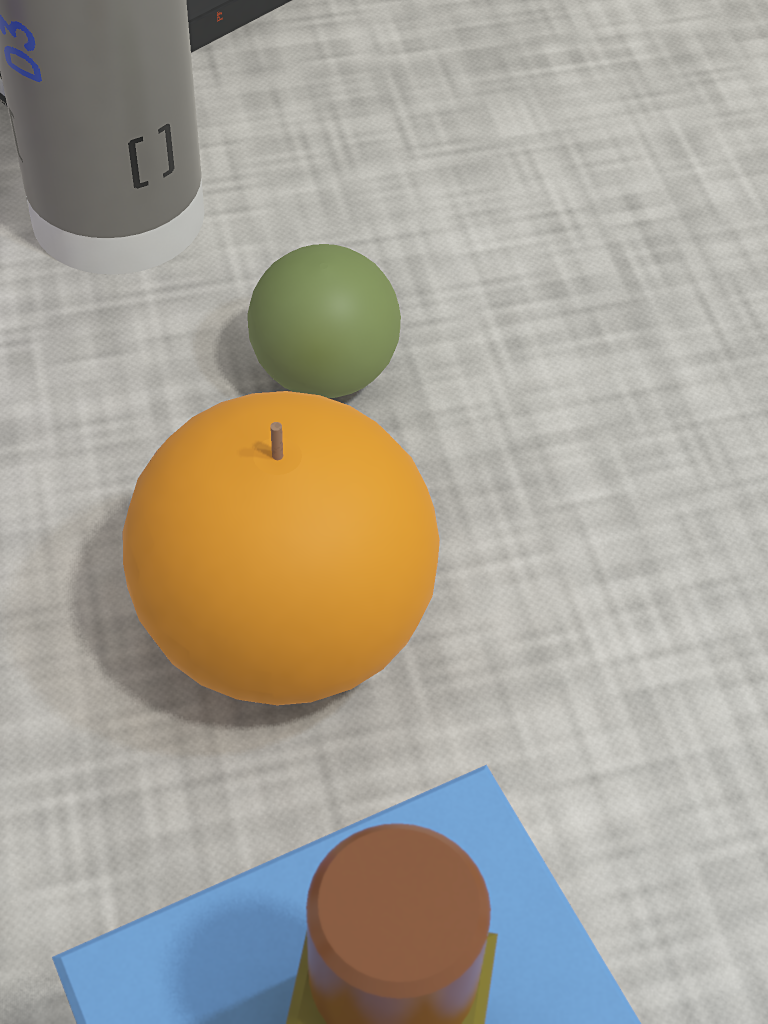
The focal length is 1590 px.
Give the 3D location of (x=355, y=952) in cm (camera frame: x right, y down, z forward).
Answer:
(-0.3, 4.9, 17.5)

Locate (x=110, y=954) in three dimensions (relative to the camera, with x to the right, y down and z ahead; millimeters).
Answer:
(-38, 62, 222)

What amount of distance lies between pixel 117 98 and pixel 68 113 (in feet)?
0.05

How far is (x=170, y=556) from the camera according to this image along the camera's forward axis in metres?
0.35

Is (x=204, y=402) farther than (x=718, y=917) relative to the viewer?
Yes

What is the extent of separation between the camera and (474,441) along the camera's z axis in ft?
1.46

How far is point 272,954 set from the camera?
222 millimetres

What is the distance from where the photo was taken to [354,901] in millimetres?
179

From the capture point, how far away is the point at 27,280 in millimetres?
480

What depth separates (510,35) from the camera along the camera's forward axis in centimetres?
56.0

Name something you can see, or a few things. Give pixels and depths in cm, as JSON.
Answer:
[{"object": "cylinder", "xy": [396, 928], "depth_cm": 17.7}]

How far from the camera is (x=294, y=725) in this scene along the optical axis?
39.0 centimetres

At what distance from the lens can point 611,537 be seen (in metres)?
0.43

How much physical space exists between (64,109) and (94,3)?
0.118ft

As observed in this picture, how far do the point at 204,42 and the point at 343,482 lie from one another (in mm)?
259

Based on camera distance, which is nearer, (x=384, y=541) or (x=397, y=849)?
(x=397, y=849)
